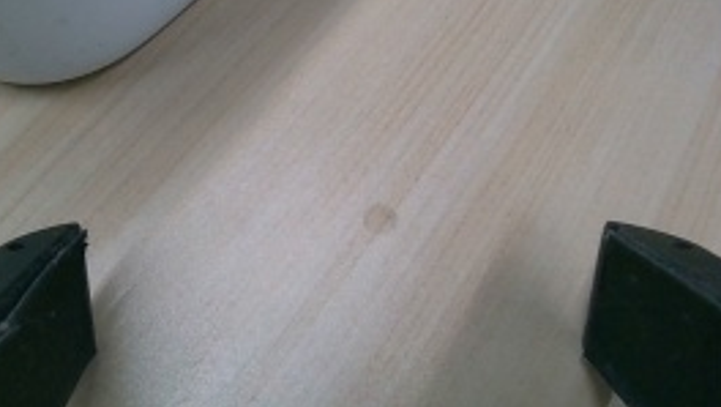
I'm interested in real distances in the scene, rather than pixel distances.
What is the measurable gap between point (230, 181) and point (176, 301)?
0.026 meters

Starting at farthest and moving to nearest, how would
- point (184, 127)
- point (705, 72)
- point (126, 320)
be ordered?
point (705, 72) → point (184, 127) → point (126, 320)

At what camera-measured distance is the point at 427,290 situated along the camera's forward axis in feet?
0.358

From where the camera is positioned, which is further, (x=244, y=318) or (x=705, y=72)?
(x=705, y=72)

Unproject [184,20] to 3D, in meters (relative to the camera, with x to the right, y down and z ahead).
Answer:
(-0.041, -0.042, 0.133)

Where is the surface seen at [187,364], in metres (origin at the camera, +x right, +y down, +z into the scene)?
(-0.029, 0.027, 0.096)

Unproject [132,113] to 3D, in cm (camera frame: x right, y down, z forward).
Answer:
(-4.8, -1.9, 11.9)

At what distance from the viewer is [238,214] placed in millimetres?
111

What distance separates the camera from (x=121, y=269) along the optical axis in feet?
0.336

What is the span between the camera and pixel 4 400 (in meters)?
0.061

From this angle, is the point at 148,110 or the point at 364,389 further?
the point at 148,110

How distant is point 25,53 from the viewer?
4.17 inches

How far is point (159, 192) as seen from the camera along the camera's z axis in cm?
11.1

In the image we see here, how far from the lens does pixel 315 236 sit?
111 mm

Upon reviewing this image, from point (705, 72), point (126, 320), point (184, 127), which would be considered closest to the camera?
point (126, 320)

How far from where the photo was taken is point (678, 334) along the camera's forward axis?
0.075 meters

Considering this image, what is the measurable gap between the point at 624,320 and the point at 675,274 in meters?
0.012

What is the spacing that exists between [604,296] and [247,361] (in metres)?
0.056

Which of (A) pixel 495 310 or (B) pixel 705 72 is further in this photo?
(B) pixel 705 72

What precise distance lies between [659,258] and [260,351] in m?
0.060

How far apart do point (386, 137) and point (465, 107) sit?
0.020 m

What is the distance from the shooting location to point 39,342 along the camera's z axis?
2.72 inches

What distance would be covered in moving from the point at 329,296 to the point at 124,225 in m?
0.041
